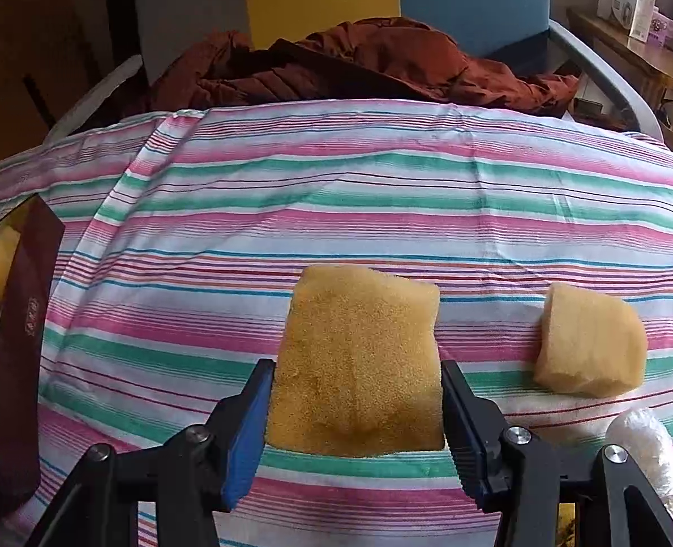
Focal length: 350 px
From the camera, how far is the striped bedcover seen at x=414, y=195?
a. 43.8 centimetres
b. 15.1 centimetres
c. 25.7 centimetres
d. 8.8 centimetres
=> c
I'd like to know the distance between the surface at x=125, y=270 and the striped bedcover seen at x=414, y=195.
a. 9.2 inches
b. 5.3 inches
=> a
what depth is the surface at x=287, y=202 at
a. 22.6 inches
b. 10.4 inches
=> b
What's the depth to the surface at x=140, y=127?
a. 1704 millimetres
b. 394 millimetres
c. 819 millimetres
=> b
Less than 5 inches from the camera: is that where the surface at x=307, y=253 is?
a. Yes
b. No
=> b
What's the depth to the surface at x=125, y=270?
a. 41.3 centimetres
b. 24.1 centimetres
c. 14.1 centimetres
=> b
